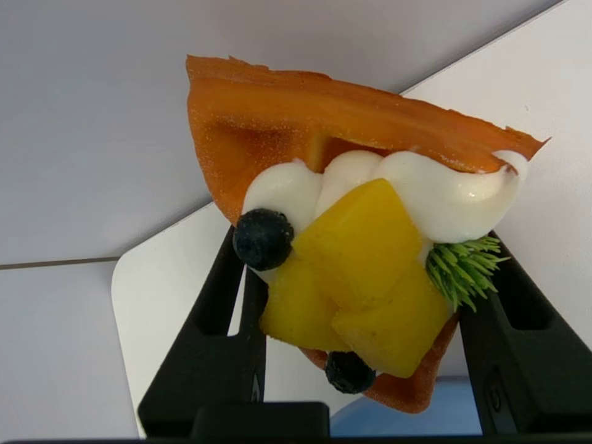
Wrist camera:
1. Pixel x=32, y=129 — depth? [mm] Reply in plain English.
The distance between the camera and pixel x=32, y=129 comes out to 140 millimeters.
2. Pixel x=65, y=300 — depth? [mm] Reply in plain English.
The distance between the camera and pixel x=65, y=300 comes out to 275 millimeters.
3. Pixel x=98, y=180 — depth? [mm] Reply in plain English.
The distance between the camera and pixel x=98, y=180 comes out to 185 millimeters.
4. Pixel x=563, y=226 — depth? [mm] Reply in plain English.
The distance between the camera and pixel x=563, y=226 comes out to 133 millimeters.
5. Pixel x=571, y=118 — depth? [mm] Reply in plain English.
The distance between the camera and pixel x=571, y=118 comes out to 132 millimeters.
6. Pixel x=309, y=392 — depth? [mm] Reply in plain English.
The distance between the camera and pixel x=309, y=392 comes out to 184 millimeters.
